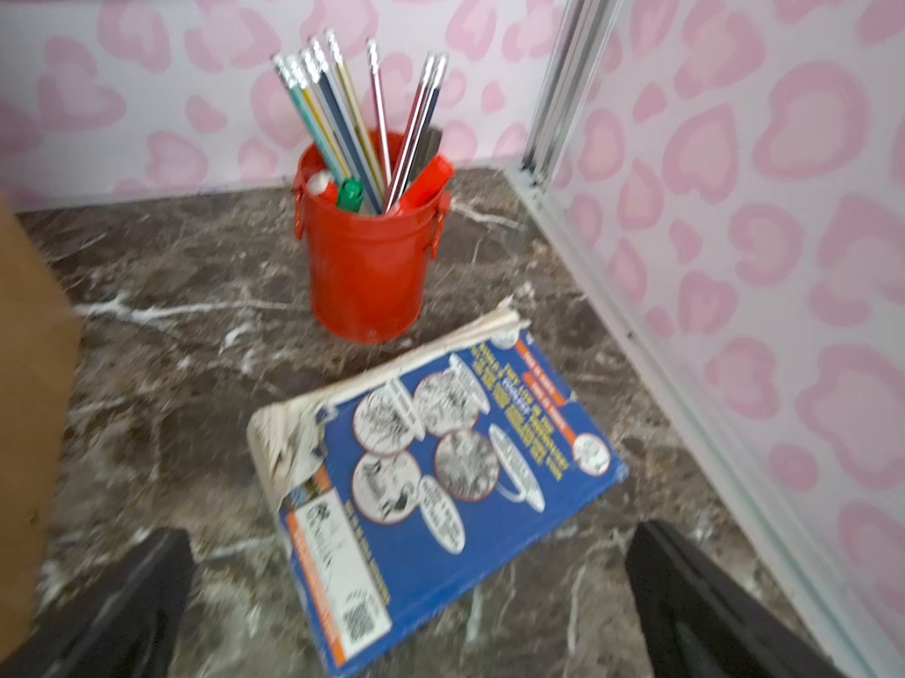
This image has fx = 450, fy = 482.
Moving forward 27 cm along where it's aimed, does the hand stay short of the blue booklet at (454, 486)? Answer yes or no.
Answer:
no
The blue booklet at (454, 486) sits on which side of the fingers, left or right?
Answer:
My answer: right.
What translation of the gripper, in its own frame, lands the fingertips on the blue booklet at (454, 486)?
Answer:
The gripper should go 2.4 cm to the right, 11.7 cm down and 12.3 cm forward.
